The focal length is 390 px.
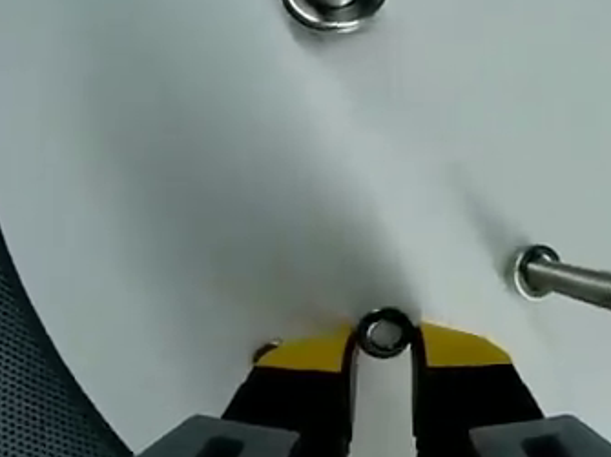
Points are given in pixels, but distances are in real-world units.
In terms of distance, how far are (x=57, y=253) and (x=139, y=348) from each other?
0.173 feet

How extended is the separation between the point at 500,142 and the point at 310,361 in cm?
10.0

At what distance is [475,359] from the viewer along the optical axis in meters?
0.088

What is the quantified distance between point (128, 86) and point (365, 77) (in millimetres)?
94

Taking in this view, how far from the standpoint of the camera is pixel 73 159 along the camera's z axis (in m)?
0.139

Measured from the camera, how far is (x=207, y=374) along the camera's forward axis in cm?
13.7

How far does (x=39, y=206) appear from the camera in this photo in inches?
5.58

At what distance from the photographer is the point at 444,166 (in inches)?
5.04

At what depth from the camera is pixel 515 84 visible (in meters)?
0.124

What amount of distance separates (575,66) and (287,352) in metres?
0.154

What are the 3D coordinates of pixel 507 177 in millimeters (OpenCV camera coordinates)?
(73, -17, 126)

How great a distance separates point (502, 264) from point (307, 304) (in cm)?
7.1

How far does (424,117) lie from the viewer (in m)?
0.128

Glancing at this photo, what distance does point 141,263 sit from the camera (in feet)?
0.452

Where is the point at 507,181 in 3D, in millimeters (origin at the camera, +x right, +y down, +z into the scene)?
(73, -16, 126)

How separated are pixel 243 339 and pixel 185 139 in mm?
75

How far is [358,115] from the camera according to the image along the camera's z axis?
0.130m

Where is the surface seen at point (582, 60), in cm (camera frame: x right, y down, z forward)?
(11.7, -6.8, 12.1)
